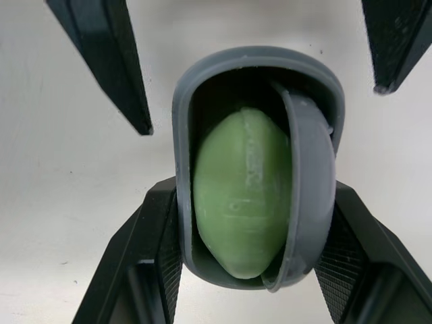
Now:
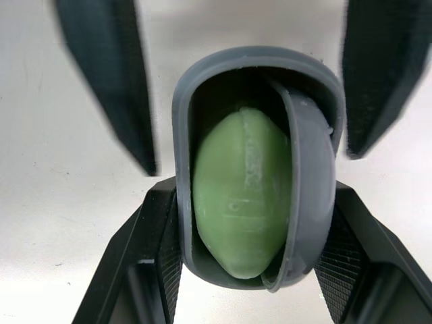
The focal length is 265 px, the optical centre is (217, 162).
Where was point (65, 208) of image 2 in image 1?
[70, 207]
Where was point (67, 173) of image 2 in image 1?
[71, 173]
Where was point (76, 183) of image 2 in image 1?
[80, 183]
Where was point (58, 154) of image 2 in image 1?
[62, 154]
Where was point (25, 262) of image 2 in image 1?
[32, 261]
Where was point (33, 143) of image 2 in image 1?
[38, 144]
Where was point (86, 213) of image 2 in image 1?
[90, 213]
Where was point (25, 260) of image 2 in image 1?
[32, 259]
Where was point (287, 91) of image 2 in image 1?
on the gripper
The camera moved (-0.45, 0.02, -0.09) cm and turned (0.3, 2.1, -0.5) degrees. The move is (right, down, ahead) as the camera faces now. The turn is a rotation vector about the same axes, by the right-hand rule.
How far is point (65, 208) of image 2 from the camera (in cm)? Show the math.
Match in image 1: (70, 207)
Lens distortion: small
With the camera's turn undone = (70, 207) rotated by (-0.3, -2.1, 0.5) degrees = (56, 208)
Disparity in x = 56 - 65 = -9 px, too small to triangulate
Depth by eye: about 14.8 cm
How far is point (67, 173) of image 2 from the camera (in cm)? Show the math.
Match in image 1: (71, 173)
Lens distortion: small
With the camera's turn undone = (71, 173) rotated by (-0.3, -2.1, 0.5) degrees = (58, 173)
Disparity in x = 58 - 67 = -9 px, too small to triangulate
Depth by eye: about 14.6 cm
